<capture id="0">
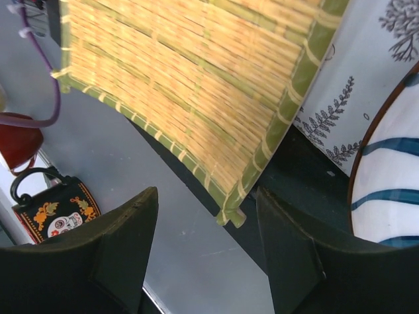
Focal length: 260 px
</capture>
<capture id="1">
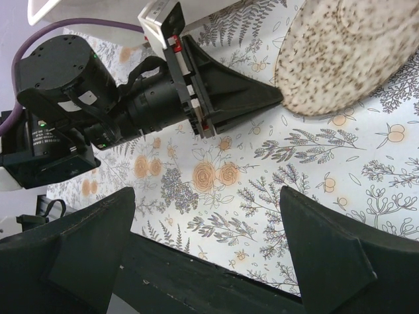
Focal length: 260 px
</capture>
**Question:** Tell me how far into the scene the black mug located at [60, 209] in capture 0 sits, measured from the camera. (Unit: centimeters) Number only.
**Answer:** 44.6

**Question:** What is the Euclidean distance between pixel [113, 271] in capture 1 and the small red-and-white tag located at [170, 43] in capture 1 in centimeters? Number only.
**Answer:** 22.2

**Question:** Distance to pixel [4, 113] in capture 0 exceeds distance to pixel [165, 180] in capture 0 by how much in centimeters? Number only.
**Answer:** 23.6

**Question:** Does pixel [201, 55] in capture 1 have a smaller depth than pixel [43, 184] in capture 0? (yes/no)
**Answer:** Yes.

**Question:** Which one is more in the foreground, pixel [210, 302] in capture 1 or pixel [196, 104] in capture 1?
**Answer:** pixel [196, 104] in capture 1

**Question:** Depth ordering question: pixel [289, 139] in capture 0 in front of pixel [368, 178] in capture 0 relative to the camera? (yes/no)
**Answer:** No.

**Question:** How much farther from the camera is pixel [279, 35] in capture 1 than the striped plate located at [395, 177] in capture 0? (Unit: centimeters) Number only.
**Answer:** 18.7

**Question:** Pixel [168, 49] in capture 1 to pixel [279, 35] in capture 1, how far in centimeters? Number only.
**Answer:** 12.7

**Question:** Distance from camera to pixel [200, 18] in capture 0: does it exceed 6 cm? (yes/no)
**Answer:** Yes.

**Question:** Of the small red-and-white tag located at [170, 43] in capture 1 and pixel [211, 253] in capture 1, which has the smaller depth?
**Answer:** small red-and-white tag located at [170, 43] in capture 1

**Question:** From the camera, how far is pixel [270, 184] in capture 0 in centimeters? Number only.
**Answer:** 17.0

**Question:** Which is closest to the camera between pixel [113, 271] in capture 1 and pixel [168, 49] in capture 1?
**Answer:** pixel [113, 271] in capture 1

